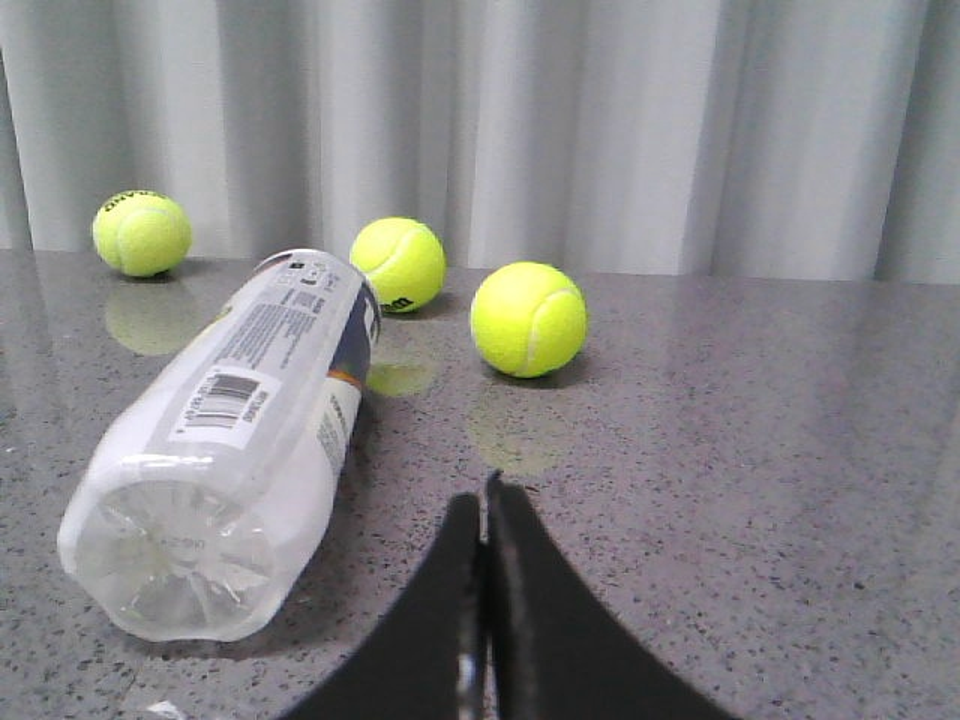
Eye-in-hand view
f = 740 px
Prompt: How far away along the pointing direction is the ball at <528, 311> from the gripper fingertips?
Response: 27.8 cm.

Prompt: For the next grasp on the ball at <528, 311>, shift left or shift right?
Response: Right.

